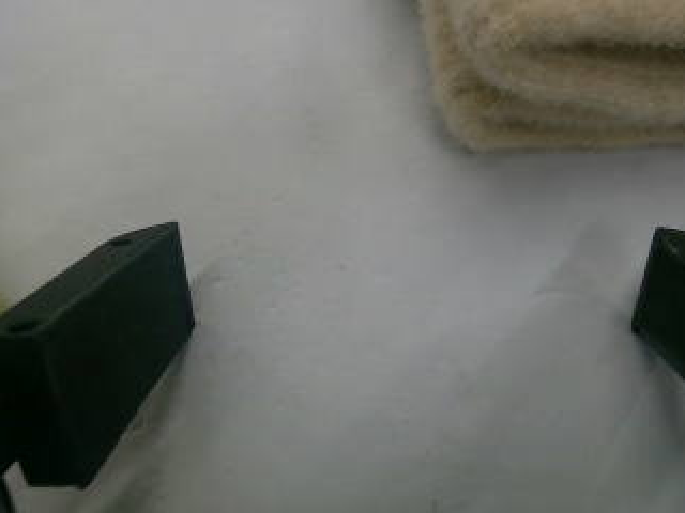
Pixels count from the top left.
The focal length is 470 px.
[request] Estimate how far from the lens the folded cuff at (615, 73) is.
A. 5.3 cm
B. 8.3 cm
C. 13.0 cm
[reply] B
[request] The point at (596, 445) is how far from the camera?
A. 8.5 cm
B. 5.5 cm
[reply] A
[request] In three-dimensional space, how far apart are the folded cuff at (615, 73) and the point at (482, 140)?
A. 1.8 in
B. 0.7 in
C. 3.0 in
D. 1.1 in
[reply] D
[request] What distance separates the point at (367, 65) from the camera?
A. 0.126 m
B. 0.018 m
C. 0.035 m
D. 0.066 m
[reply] A
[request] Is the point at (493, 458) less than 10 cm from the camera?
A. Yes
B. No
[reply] A
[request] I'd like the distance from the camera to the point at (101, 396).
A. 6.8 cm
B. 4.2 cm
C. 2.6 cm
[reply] A
